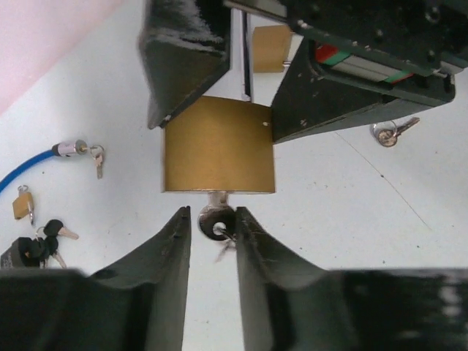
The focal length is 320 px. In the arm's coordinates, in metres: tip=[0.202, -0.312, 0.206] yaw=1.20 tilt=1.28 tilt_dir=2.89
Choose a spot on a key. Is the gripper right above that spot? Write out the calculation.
Key: pixel (55, 229)
Spot straight below the gripper: (213, 216)
Offset right in the picture ~ -0.336 m
Offset up in the picture ~ 0.064 m (measured parallel to the ground, though from here the point appears below the landing spot)
Picture right, in the arm's axes = (cos(yaw), sin(yaw)) = (cos(1.20), sin(1.20)) = (0.362, 0.932)
Picture up, in the arm's axes = (-sin(yaw), cos(yaw)) = (-0.932, 0.362)
Move = offset right * picture right + offset up * picture up = -0.336 * (0.362, 0.932) + 0.064 * (-0.932, 0.362) = (-0.181, -0.290) m
New position = tip + move = (0.202, -0.312) + (-0.181, -0.290) = (0.021, -0.602) m
Length of the move = sqrt((-0.181)**2 + (-0.290)**2) = 0.342 m
Lined up (within 0.02 m)? 0.342 >= 0.02, so no
